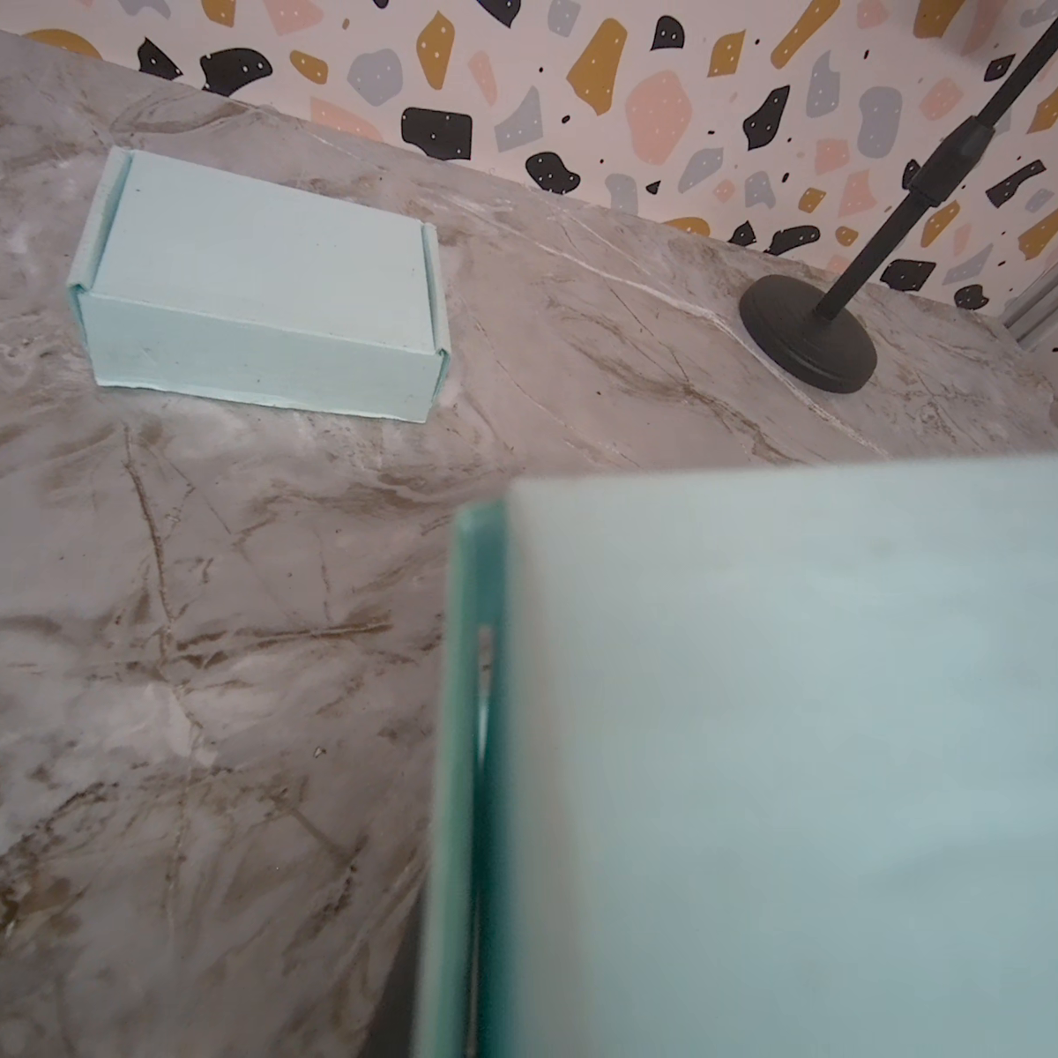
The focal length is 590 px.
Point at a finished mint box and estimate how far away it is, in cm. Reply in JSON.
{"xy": [253, 292], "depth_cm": 26.0}
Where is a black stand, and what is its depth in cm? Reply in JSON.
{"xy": [800, 324], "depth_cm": 45.2}
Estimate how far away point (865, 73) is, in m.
0.47
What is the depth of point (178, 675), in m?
0.21
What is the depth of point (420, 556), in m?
0.27
